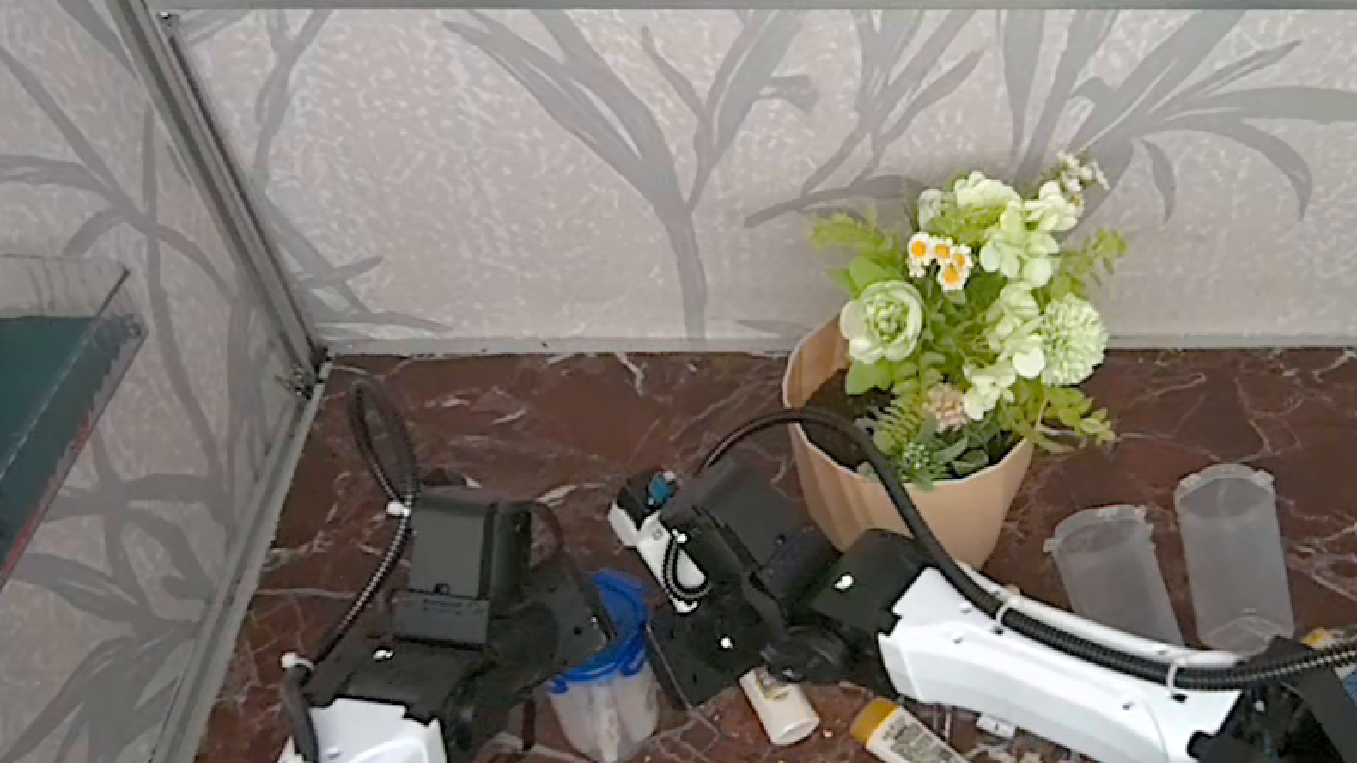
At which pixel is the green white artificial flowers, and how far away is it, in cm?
(967, 337), 86.0 cm
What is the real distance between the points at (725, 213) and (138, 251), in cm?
48.3
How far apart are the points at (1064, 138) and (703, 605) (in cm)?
55.9
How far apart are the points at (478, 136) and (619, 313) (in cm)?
22.6
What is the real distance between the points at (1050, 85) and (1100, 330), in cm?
29.2
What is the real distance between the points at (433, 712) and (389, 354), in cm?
73.9
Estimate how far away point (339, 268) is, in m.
1.20
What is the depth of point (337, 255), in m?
1.19
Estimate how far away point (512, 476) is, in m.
1.15
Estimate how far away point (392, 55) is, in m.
1.03
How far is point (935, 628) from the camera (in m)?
0.63
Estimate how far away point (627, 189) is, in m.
1.14
